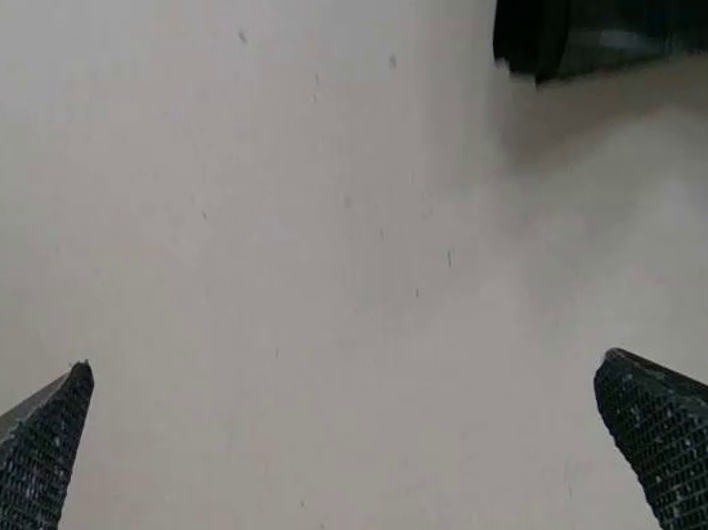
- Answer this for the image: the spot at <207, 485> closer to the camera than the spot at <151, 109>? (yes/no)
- no
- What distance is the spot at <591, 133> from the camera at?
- 46.2 centimeters
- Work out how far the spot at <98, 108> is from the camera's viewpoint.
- 44.2 centimeters
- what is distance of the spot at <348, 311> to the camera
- 48.8 centimeters
